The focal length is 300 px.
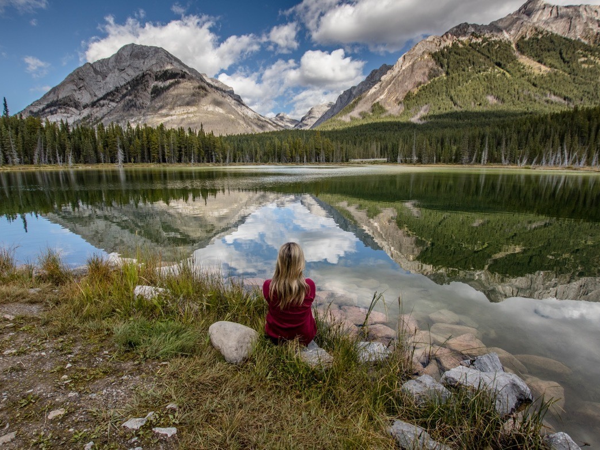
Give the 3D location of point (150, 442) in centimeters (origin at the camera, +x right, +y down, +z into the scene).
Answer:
(-156, 227, 309)

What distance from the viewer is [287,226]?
17.4 meters

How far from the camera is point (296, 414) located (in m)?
3.65

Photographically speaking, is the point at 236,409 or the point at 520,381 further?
the point at 520,381

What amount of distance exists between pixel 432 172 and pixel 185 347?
81.0 meters

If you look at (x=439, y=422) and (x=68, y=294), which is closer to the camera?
(x=439, y=422)

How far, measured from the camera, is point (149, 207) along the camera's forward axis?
2260 centimetres

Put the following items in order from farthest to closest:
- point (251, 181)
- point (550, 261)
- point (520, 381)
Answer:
point (251, 181) → point (550, 261) → point (520, 381)

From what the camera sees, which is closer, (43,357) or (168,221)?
(43,357)

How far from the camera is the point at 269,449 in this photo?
10.1 feet

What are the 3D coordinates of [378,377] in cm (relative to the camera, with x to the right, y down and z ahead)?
(118, 232, 461)

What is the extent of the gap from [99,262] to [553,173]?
9295 cm

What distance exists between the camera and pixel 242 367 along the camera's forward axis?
14.7 ft

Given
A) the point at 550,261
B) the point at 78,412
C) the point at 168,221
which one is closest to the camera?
the point at 78,412

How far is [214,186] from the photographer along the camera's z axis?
127ft

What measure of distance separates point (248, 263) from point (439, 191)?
30546 millimetres

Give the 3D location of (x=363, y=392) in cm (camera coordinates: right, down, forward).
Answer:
(89, 235, 424)

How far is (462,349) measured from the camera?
6.57 metres

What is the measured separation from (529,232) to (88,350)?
66.5ft

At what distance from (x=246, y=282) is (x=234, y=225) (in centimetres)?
867

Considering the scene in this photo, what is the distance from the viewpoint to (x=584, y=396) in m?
5.51

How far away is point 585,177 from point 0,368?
8212 cm

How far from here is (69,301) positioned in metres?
6.03
